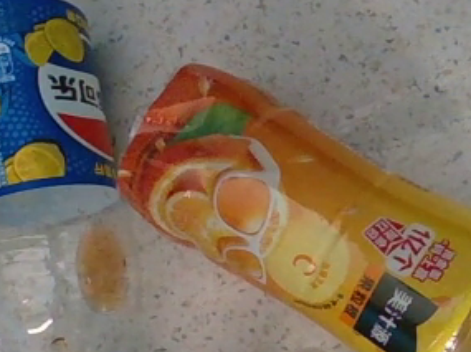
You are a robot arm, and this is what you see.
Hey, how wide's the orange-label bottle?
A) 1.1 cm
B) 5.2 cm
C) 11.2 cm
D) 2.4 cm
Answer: B
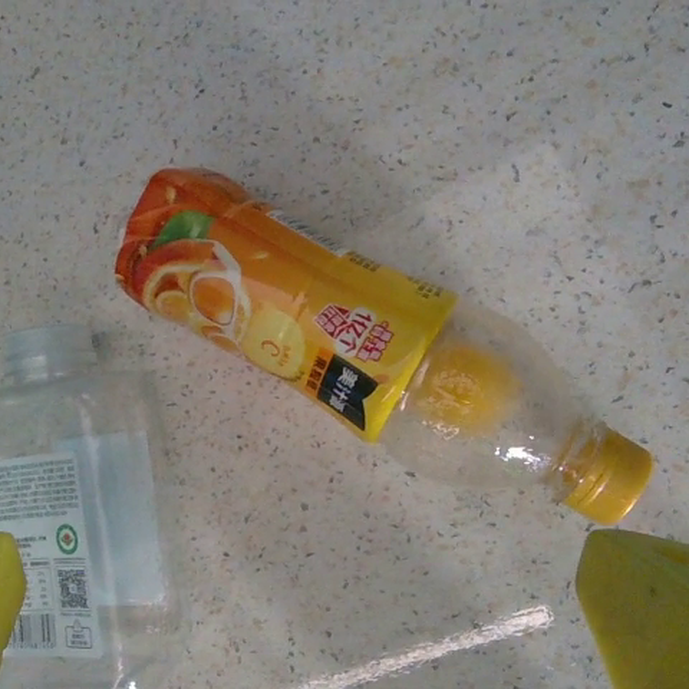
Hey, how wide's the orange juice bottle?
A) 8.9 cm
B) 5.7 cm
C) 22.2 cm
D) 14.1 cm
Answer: B
